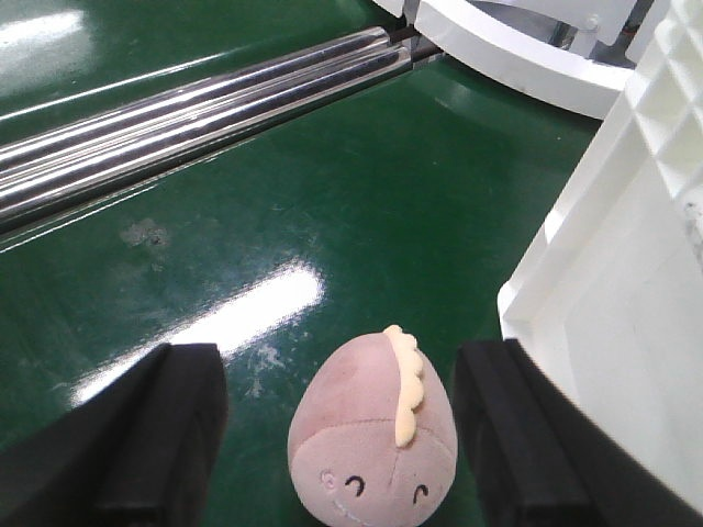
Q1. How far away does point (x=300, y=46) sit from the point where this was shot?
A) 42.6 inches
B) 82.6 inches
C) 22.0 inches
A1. C) 22.0 inches

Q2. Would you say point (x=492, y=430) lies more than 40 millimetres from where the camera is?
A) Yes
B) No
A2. A) Yes

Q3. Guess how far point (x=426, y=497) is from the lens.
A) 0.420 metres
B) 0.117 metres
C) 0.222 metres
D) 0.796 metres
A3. C) 0.222 metres

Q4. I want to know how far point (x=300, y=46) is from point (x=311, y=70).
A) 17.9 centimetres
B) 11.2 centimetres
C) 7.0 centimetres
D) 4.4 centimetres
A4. D) 4.4 centimetres

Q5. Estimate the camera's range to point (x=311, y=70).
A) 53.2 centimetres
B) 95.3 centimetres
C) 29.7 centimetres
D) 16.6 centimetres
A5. A) 53.2 centimetres

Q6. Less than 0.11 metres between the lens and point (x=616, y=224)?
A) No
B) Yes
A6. A) No

